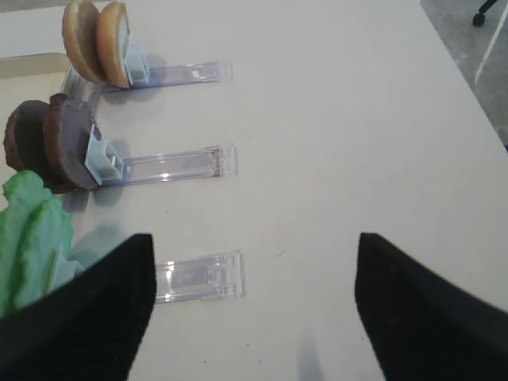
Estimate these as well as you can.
1. How far left or right, up or down, and forward or back must the fingertips move to reach the lettuce rack located at <199, 278>? Reply in plain English.
The three-part move needed to put the fingertips on the lettuce rack located at <199, 278> is 4.4 cm to the left, 12.0 cm down and 15.4 cm forward.
